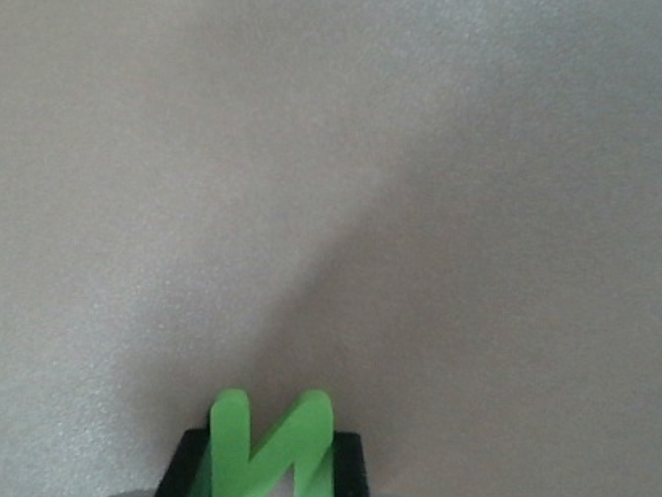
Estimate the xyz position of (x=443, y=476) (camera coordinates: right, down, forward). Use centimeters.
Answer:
(2.8, 5.8, 15.9)

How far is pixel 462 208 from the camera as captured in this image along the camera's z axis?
15.5cm

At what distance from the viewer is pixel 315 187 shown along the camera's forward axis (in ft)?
0.51

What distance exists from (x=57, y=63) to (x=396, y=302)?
103mm

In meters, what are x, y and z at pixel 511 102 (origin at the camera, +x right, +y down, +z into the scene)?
(0.044, -0.036, 0.154)

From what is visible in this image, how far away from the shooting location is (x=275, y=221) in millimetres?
155

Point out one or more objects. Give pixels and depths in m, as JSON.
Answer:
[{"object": "green N-shaped letter", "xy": [231, 460], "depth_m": 0.151}]

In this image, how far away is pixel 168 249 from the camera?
6.10 inches

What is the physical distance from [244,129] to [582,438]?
11.4cm

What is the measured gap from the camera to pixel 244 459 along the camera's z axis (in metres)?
0.15

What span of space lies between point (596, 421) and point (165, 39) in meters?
0.14

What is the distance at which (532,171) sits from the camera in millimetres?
155

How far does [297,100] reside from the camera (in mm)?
153

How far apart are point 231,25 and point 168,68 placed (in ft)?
0.06

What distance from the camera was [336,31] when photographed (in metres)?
0.15
